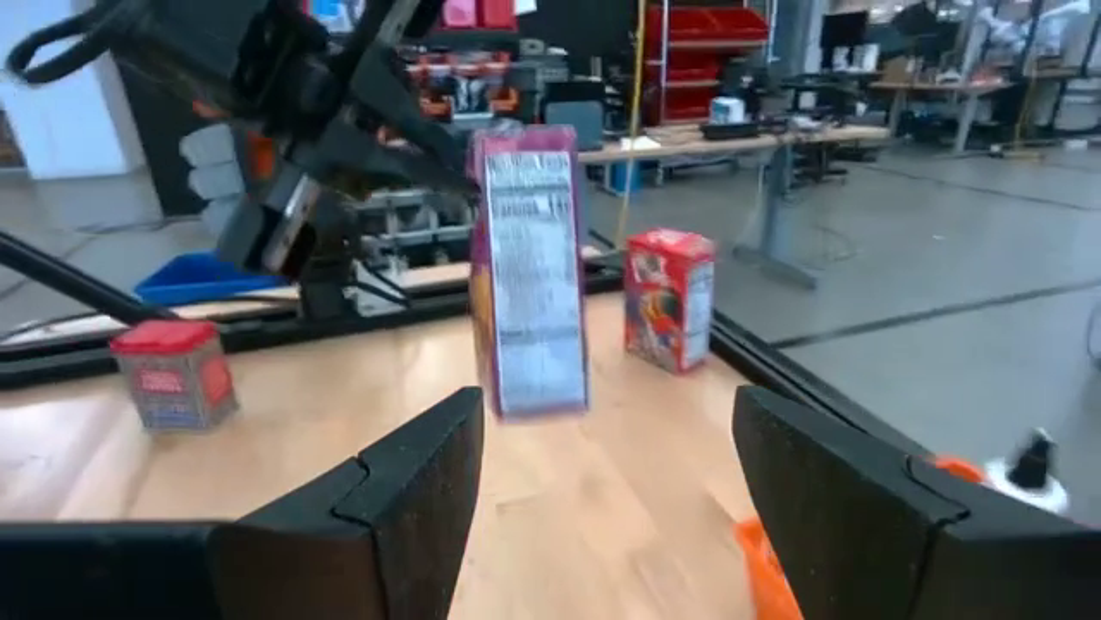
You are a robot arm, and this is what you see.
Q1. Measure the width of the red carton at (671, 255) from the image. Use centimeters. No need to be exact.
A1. 8 cm, roughly.

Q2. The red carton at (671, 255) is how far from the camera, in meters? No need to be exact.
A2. About 0.48 m from the camera.

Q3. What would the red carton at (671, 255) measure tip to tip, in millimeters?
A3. I'd guess 128 mm.

